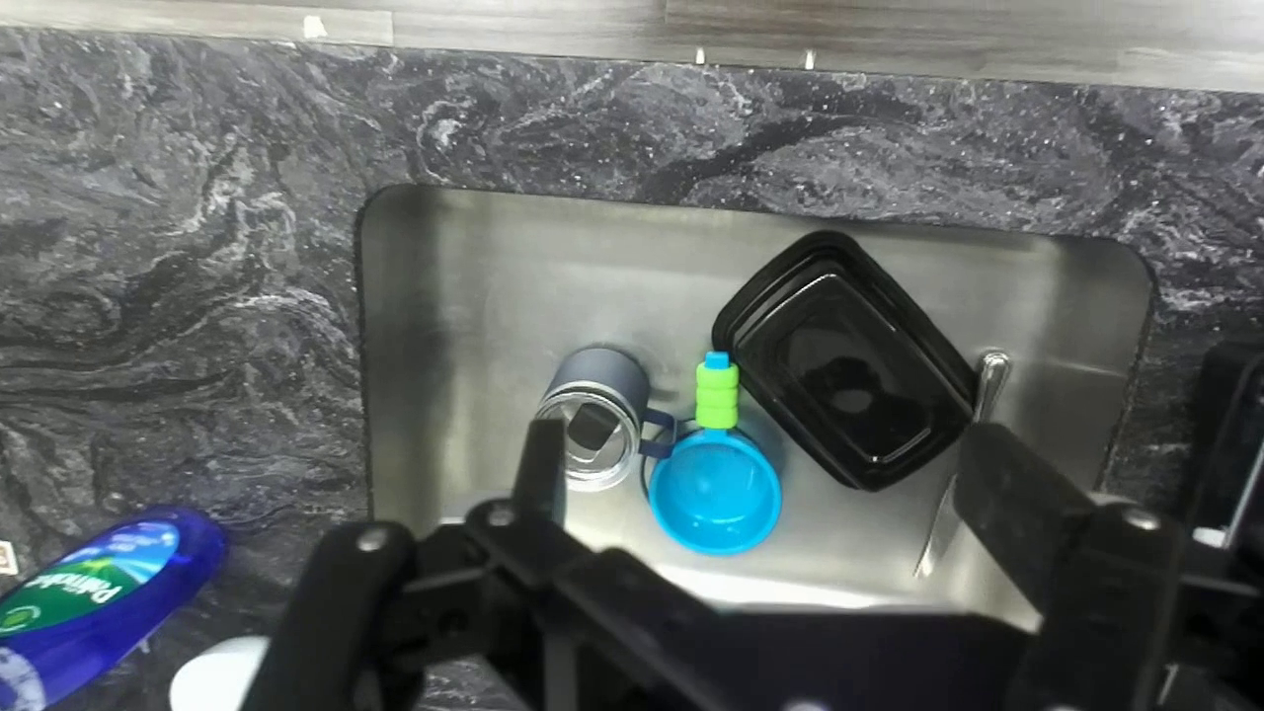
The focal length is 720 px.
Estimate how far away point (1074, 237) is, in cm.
45.1
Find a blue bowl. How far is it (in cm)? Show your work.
Location: (713, 485)
Endpoints: (673, 451), (762, 539)
Size in pixels = sqrt((762 - 673)^2 + (539 - 451)^2) = 125 px
True size: about 11.5 cm
Distance = focal length * true size / size in pixels = 720 * 11.5 / 125 = 66.2 cm
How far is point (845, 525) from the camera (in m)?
0.701
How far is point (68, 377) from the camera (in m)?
0.608
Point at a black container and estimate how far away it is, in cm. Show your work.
Location: (857, 376)
Endpoints: (760, 269), (933, 457)
Size in pixels = sqrt((933 - 760)^2 + (457 - 269)^2) = 255 px
True size: about 21.1 cm
Distance = focal length * true size / size in pixels = 720 * 21.1 / 255 = 59.6 cm
